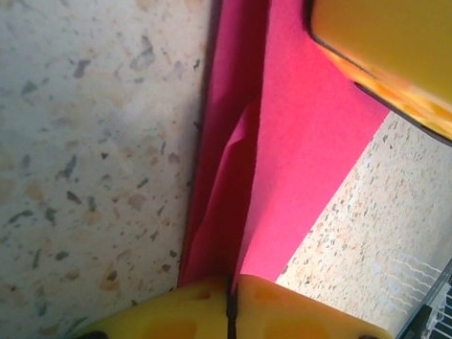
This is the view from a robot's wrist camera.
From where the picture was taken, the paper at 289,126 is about 9 cm away.
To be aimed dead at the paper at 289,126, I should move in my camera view up.
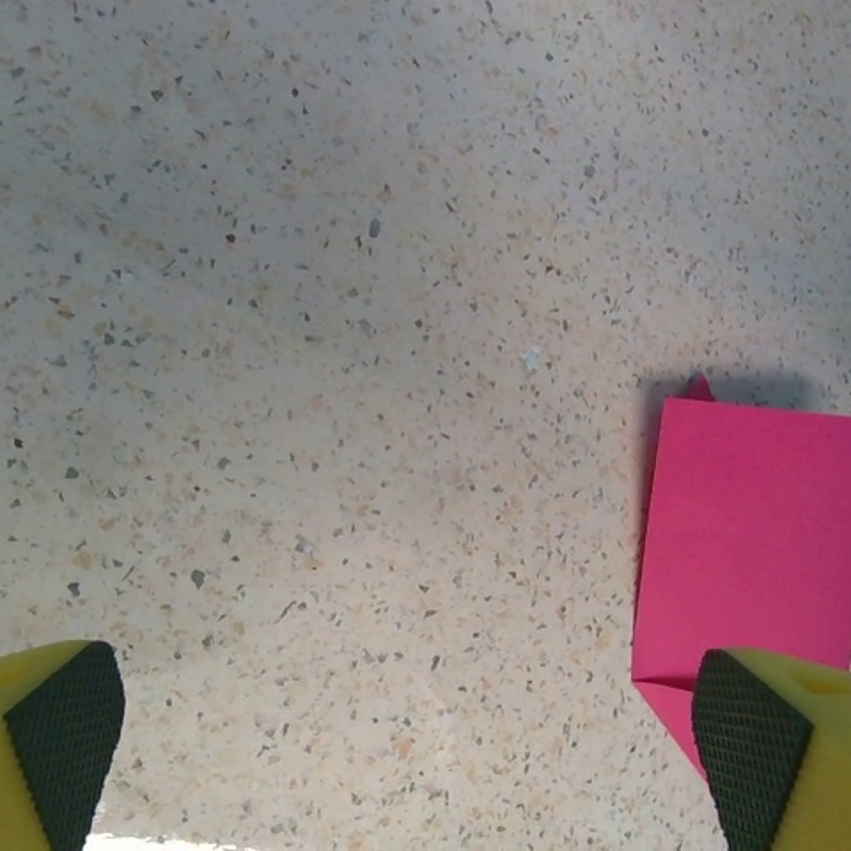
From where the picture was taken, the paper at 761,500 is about 24 cm away.
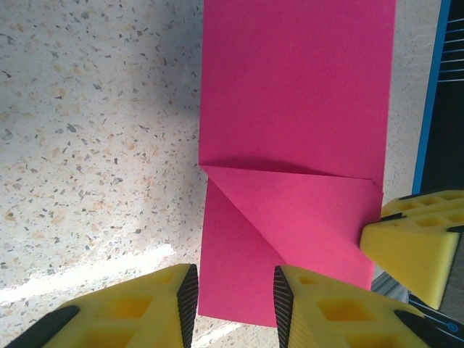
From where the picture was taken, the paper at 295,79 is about 14 cm away.
